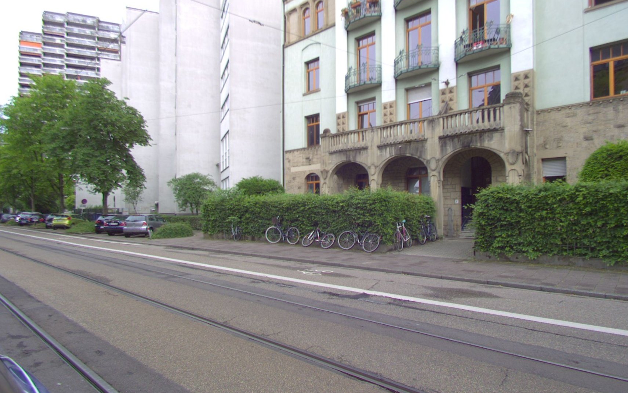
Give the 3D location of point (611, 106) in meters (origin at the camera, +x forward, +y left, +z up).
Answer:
(12.97, -10.72, 3.13)

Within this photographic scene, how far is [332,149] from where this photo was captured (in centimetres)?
1929

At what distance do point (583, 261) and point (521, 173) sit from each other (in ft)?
17.2

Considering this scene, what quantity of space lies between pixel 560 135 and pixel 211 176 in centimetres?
2913

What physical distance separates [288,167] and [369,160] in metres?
8.03

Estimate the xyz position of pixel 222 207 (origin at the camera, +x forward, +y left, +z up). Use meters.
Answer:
(19.00, 4.70, -0.53)

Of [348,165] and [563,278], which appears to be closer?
[563,278]

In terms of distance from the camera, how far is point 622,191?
814 cm

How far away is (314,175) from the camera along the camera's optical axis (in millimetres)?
23127

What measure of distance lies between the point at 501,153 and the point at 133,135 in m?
27.1

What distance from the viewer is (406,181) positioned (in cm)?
1813

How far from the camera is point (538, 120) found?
14523 millimetres

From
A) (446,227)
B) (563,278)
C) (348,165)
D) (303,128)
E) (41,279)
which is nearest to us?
(563,278)

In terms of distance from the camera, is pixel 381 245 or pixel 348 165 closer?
pixel 381 245

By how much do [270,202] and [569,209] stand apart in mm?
11195

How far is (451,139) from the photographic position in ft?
48.8

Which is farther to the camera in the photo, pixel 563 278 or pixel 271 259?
pixel 271 259

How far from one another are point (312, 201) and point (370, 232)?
2.94 m

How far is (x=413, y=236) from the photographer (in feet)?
45.2

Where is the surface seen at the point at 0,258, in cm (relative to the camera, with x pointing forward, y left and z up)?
(1218, 1023, -198)

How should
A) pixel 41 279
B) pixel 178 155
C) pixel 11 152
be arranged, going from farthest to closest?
pixel 11 152 → pixel 178 155 → pixel 41 279

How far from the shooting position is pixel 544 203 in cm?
917

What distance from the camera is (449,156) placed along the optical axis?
1516cm
